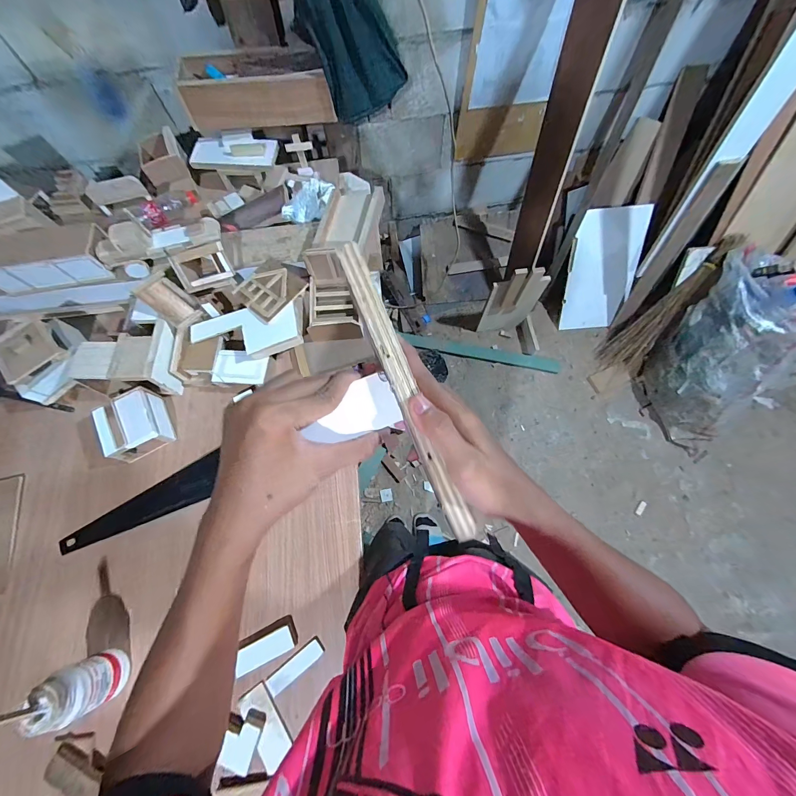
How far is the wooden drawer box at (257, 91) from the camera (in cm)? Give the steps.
Opposite edges: (181, 97), (327, 82)
Actual size ≈ 38.2 cm
Apparent size = √((327 − 181)² + (97 − 82)²) = 147 px
Focal length ≈ 340 px
Depth = focal length × actual size ÷ apparent size = 340 × 38.2 ÷ 147 = 88.4 cm
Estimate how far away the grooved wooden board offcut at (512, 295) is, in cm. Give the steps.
Opposite edges: (475, 331), (549, 276)
Actual size ≈ 38.5 cm
Apparent size = √((549 − 475)² + (331 − 276)²) = 92 px
Depth = focal length × actual size ÷ apparent size = 340 × 38.5 ÷ 92 = 142.3 cm
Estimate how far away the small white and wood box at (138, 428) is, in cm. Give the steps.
Opposite edges: (97, 441), (167, 408)
Actual size ≈ 16.8 cm
Apparent size = √((167 − 97)² + (441 − 408)²) = 77 px
Depth = focal length × actual size ÷ apparent size = 340 × 16.8 ÷ 77 = 74.2 cm
